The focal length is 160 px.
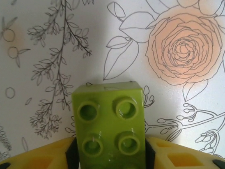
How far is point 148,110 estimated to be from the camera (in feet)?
0.296

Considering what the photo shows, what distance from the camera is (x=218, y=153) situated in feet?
0.311

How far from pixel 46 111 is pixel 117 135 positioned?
1.74 inches

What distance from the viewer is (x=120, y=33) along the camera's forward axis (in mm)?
83

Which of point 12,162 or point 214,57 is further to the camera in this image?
point 214,57

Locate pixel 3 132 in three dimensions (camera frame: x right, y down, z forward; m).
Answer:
(-0.066, 0.029, 0.094)

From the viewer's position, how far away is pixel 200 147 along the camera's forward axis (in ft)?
0.309

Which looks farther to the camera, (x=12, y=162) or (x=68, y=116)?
(x=68, y=116)

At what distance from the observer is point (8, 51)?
0.278 feet

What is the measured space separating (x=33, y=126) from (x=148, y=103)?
0.223 ft

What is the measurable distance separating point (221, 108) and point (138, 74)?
0.050 metres

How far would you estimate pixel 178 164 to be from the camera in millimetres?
71

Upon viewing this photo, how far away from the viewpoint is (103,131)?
0.247 feet

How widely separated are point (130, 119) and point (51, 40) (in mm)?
58

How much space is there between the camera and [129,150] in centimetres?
7.6

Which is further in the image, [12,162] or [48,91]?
[48,91]

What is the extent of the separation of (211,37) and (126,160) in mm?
75

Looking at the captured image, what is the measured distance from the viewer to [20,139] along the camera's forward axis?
0.309 ft

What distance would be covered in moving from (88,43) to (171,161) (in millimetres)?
68

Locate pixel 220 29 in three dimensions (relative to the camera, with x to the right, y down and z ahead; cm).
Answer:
(5.4, -2.8, 8.2)

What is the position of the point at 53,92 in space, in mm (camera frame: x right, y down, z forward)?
(-33, 4, 89)
